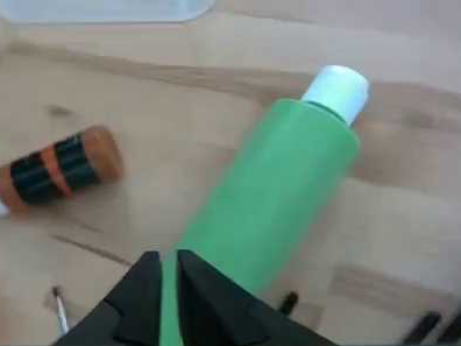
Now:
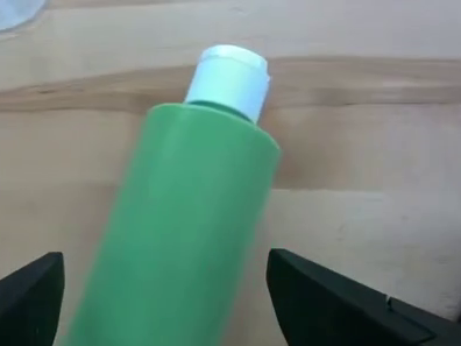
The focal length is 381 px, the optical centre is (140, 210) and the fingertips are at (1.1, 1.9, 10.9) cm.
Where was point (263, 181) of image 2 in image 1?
[342, 166]
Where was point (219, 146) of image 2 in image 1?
[317, 134]
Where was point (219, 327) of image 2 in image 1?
[284, 252]
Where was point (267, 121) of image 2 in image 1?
[358, 127]
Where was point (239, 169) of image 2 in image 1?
[327, 152]
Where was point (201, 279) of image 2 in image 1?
[282, 216]
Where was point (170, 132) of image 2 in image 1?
[285, 119]
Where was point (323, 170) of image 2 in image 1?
[394, 172]
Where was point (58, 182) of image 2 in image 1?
[190, 139]
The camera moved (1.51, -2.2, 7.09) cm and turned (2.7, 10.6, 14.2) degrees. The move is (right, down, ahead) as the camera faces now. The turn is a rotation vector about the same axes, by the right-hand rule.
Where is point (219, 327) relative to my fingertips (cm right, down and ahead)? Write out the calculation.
Match in image 1: (284, 252)
Lens distortion: small
With the camera's turn undone = (284, 252) rotated by (-2.7, -10.6, -14.2) degrees = (217, 241)
Parallax in y = 241 − 327 = -86 px
Pixels from centre = 241 − 210 = 31 px
Depth = (focal length × move down − pixels from centre × move ahead) / parallax = (381 × (-2.2) − 31 × 7.09) / (-86) = (-838.2 − 219.79) / (-86) = -1057.99 / (-86) = 12.3 cm
Right of the camera = (x − centre x) × depth / focal length = (219 − 140) × 12.3 / 381 = 2.6 cm
Down from the camera = (y − centre y) × depth / focal length = (327 − 210) × 12.3 / 381 = 3.8 cm
From the fingertips = (right, down, depth) − fingertips = (2.6, 3.8, 12.3) − (1.1, 1.9, 10.9) = (1.5, 1.9, 1.4) cm
Between the fingers? no
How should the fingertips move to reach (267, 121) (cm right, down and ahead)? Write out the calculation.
Match in image 1: (358, 127)
Lens distortion: small, but there's too little parallax to triangulate reliably
Depth by eye ≈ 16.2 cm
Right of the camera = (x − centre x) × depth / focal length = (267 − 140) × 16.2 / 381 = 5.4 cm
Down from the camera = (y − centre y) × depth / focal length = (121 − 210) × 16.2 / 381 = -3.8 cm
From the fingertips = (right, down, depth) − fingertips = (5.4, -3.8, 16.2) − (1.1, 1.9, 10.9) = (4.3, -5.7, 5.3) cm
Between the fingers? no
